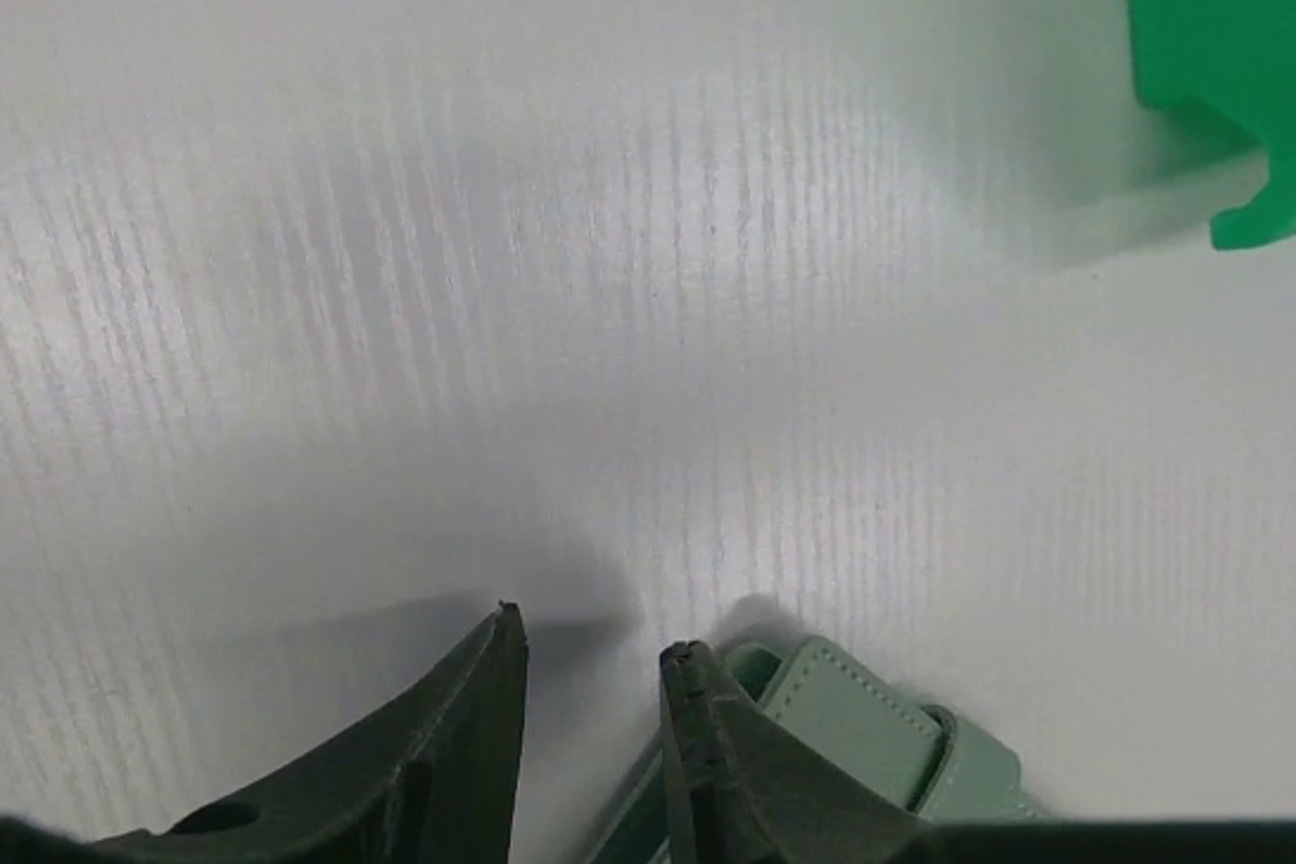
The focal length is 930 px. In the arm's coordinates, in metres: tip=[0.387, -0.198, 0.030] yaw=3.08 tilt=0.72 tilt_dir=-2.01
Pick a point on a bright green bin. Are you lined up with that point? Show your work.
Bright green bin: pixel (1254, 84)
Where the gripper would land if lowered straight down: (571, 636)
Gap right in the image ≈ 0.104 m
Gap up in the image ≈ 0.089 m
Image right, in the arm's axes = (cos(yaw), sin(yaw)) = (cos(3.08), sin(3.08)) = (-0.998, 0.062)
Image up, in the arm's axes = (-sin(yaw), cos(yaw)) = (-0.062, -0.998)
Move = gap right × image right + gap up × image up = 0.104 × (-0.998, 0.062) + 0.089 × (-0.062, -0.998) = (-0.109, -0.082) m
Goal = tip + move = (0.387, -0.198) + (-0.109, -0.082) = (0.278, -0.280) m
Length of the move = √((-0.109)² + (-0.082)²) = 0.136 m
Lined up (within 0.02 m)? 0.136 ≥ 0.02, so no
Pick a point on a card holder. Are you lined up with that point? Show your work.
Card holder: pixel (862, 722)
Where the gripper would land if lowered straight down: (571, 636)
Gap right in the image ≈ 0.055 m
Gap up in the image ≈ -0.021 m
Image right, in the arm's axes = (cos(yaw), sin(yaw)) = (cos(3.08), sin(3.08)) = (-0.998, 0.062)
Image up, in the arm's axes = (-sin(yaw), cos(yaw)) = (-0.062, -0.998)
Move = gap right × image right + gap up × image up = 0.055 × (-0.998, 0.062) + (-0.021) × (-0.062, -0.998) = (-0.054, 0.024) m
Goal = tip + move = (0.387, -0.198) + (-0.054, 0.024) = (0.333, -0.174) m
Length of the move = √((-0.054)² + 0.024²) = 0.059 m
Lined up (within 0.02 m)? 0.059 ≥ 0.02, so no
